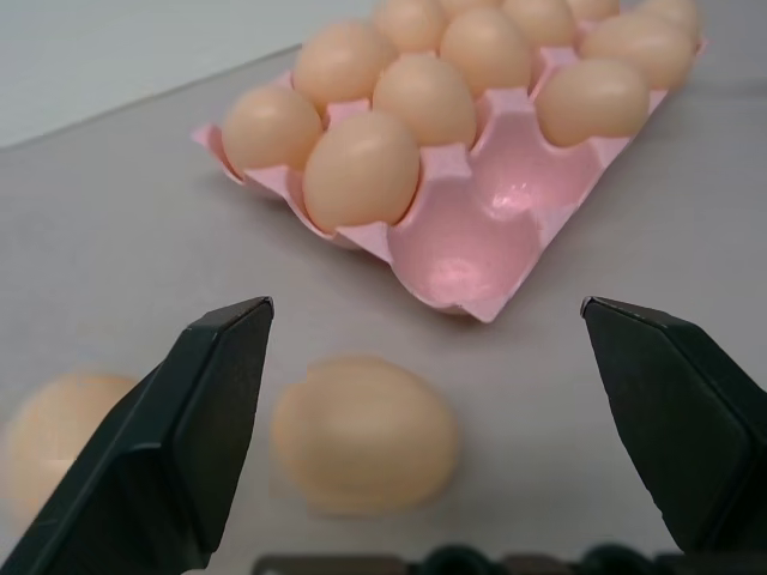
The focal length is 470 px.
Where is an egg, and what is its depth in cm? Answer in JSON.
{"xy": [366, 440], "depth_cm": 11.0}
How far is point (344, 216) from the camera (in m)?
0.16
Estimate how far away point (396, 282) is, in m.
0.18
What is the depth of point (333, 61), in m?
0.19
